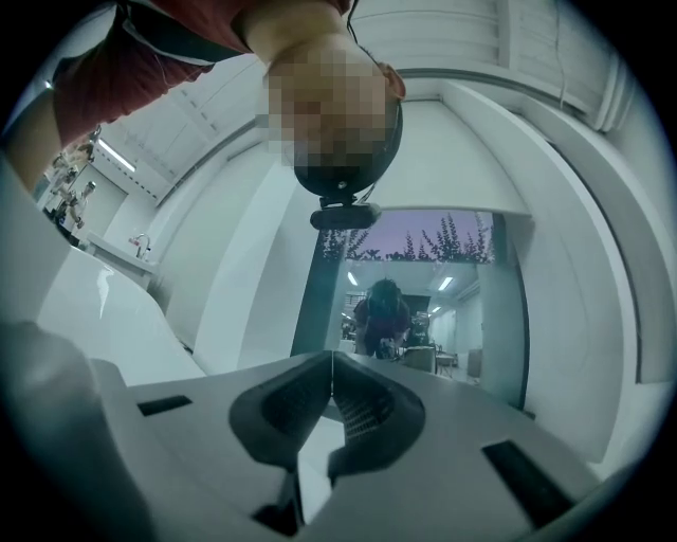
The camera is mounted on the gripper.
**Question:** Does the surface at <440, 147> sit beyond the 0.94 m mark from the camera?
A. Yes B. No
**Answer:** B

